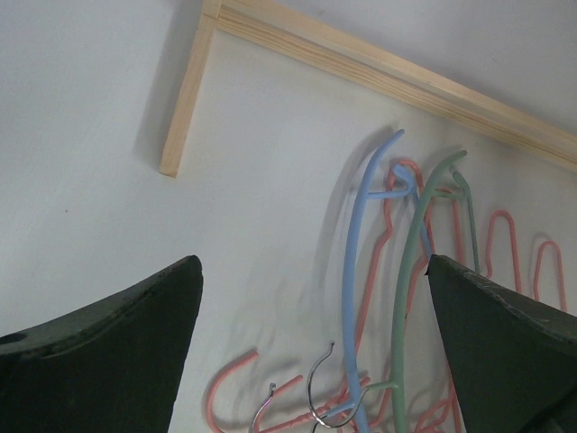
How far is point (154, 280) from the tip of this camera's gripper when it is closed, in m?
0.059

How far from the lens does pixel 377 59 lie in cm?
32.9

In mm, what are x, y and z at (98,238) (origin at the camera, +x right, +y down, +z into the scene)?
(-130, 15, 276)

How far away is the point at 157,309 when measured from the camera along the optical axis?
0.111m

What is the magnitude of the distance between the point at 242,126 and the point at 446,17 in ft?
0.913

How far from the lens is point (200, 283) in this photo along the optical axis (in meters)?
0.150

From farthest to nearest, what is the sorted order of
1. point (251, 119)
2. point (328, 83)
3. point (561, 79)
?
point (561, 79), point (328, 83), point (251, 119)

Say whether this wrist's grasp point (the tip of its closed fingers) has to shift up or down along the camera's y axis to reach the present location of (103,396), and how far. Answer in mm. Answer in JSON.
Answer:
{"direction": "down", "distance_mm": 20}

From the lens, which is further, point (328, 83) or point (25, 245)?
point (328, 83)

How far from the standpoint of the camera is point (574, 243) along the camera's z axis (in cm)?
42.8

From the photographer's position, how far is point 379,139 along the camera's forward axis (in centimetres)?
36.4

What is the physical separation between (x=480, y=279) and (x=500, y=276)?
323mm

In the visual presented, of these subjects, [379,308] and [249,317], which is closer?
[249,317]

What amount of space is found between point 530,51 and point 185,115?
433mm

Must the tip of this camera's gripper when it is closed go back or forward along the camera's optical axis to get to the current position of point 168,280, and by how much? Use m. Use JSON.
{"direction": "back", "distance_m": 0.029}

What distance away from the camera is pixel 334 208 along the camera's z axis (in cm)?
33.7

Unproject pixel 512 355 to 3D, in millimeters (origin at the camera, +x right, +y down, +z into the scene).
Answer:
(50, 31, 82)

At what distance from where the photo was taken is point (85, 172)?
0.921 ft

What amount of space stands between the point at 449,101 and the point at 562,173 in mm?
199

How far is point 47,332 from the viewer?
0.083 metres

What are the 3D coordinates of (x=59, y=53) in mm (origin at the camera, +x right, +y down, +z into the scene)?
(-163, -116, 289)

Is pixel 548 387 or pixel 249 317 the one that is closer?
pixel 548 387

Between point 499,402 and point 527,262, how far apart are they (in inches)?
14.75

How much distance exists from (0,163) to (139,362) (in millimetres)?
235

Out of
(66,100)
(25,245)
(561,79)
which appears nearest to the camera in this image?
(25,245)

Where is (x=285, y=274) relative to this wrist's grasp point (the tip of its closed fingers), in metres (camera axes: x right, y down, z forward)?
(-0.012, 0.028, 0.164)

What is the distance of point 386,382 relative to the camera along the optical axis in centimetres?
32.4
